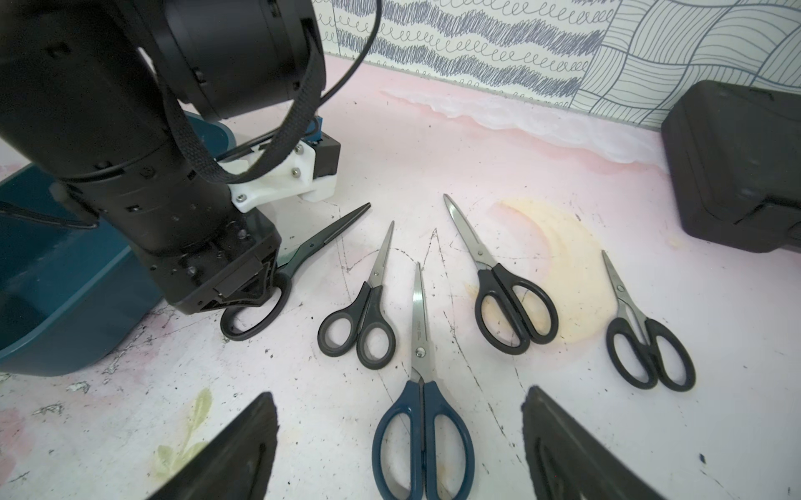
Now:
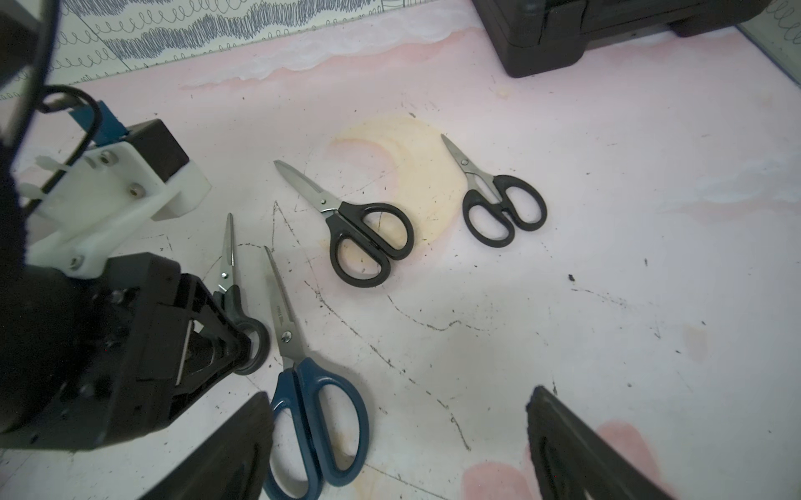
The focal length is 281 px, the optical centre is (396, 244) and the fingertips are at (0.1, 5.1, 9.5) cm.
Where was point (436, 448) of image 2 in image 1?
out of view
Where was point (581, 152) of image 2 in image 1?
[744, 342]
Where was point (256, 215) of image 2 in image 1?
[416, 231]
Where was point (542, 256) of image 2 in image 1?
[676, 420]
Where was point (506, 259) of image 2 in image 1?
[638, 401]
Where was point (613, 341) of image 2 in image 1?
out of view
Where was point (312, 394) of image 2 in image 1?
[432, 415]
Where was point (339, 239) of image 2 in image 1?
[486, 293]
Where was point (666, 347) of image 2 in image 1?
out of view
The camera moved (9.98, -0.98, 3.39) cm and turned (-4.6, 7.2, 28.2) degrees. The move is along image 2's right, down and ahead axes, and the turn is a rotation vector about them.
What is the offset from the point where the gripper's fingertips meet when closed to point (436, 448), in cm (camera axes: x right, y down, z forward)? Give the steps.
Same point in image 1: out of view, so can't triangulate
Depth ≈ 16.1 cm
Right of the camera ≈ 2.3 cm
Down from the camera ≈ 10.9 cm
Offset = (right, down, depth) - fingertips = (2.3, 10.9, 16.1) - (0.1, 5.1, 9.5) = (2.2, 5.8, 6.6) cm
Would the fingertips close on that exact spot? no
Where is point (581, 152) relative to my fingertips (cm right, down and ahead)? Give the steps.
Same point in image 1: (744, 342)
Lens distortion: small
Corrected for the turn = (744, 342) rotated by (4.6, -7.2, -28.2) degrees = (666, 164)
Parallax in x = 666 - 581 = 85 px
Pixels from centre = 666 - 396 = 270 px
Depth = (focal length * move right - pixels from centre * move ahead) / parallax = (281 * 9.98 - 270 * 3.39) / 85 = (2804.38 - 915.3) / 85 = 1889.08 / 85 = 22.2 cm
Right of the camera ≈ 14.7 cm
Down from the camera ≈ -6.8 cm
Offset = (right, down, depth) - fingertips = (14.7, -6.8, 22.2) - (0.1, 5.1, 9.5) = (14.6, -11.9, 12.7) cm
Would the fingertips close on that exact spot? no
